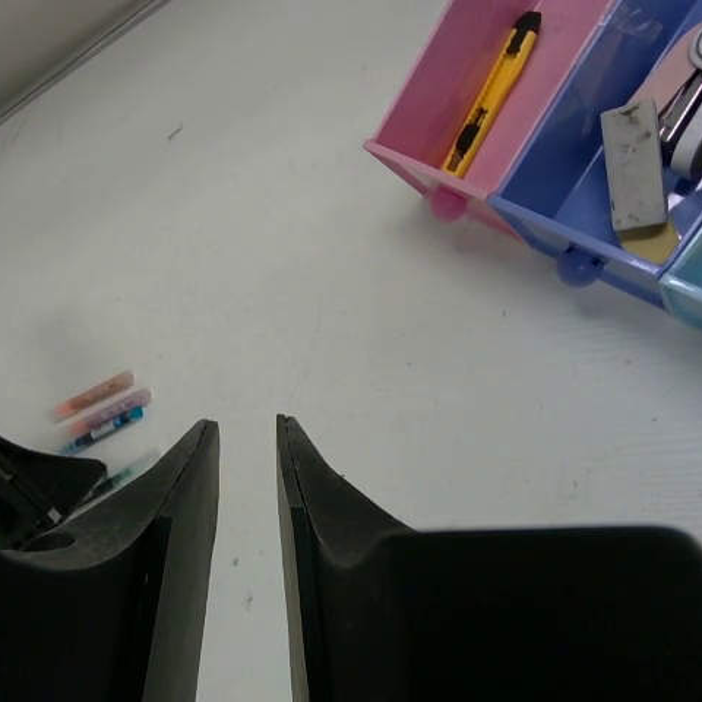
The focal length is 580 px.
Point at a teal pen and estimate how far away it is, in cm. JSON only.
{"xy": [136, 413], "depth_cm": 47.5}
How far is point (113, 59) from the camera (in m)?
0.58
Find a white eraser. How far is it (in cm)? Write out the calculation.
Position in the image: (631, 127)
Edges: (628, 106), (640, 227)
Span in the image = sqrt((640 - 628)^2 + (227 - 106)^2) = 122 px
Actual span: about 5.3 cm
Distance from the camera = focal length * actual span / span in the image = 580 * 5.3 / 122 = 25.2 cm
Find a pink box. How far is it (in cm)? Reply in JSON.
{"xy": [413, 142], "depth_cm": 30.8}
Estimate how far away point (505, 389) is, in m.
0.30
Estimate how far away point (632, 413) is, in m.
0.27
